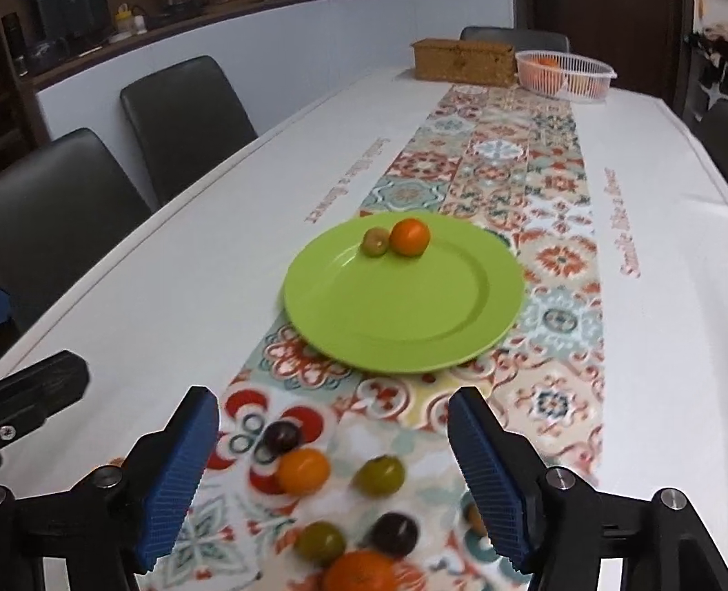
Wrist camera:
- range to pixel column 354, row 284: 40.4 cm.
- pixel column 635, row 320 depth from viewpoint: 34.0 cm.
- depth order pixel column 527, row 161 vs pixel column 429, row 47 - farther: Pixel column 429, row 47.
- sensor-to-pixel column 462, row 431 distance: 11.1 cm.
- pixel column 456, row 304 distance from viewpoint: 37.3 cm.
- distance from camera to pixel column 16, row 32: 70.5 cm.
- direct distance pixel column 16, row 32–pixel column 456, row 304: 131.4 cm.
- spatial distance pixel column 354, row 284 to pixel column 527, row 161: 37.5 cm.
